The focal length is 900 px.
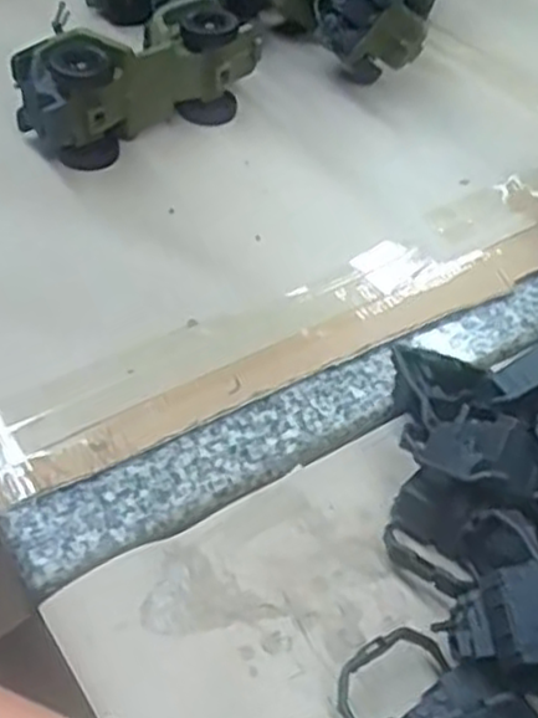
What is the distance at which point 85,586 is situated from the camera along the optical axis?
42.7 cm

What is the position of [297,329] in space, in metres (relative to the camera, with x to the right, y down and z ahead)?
(0.017, -0.018, 0.549)

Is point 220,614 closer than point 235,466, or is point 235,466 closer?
point 220,614

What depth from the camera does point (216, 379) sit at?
0.515 m

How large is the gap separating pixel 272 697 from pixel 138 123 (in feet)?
1.486

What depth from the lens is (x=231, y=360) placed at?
53.0 cm

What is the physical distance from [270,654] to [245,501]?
0.285 feet

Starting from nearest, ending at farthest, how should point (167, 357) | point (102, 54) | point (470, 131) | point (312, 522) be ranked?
point (312, 522), point (167, 357), point (102, 54), point (470, 131)

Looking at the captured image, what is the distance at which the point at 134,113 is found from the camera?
2.223 ft

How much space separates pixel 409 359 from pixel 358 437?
54mm

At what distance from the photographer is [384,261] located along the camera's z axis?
605 millimetres

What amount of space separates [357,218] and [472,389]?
0.187 metres

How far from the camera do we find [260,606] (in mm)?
432

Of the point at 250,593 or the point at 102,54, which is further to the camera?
the point at 102,54

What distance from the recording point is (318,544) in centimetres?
46.1

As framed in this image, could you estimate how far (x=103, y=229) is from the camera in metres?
0.607

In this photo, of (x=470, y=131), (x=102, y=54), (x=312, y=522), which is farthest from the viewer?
(x=470, y=131)

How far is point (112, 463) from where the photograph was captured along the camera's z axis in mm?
477

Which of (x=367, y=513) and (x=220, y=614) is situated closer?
(x=220, y=614)

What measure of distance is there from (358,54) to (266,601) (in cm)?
46.8

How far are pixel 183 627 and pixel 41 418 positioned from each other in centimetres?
14.8

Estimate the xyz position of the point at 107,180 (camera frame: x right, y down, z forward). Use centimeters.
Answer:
(-11.7, -13.0, 64.4)

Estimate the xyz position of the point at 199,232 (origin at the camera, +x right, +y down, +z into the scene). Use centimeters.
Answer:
(-4.8, -8.7, 61.3)
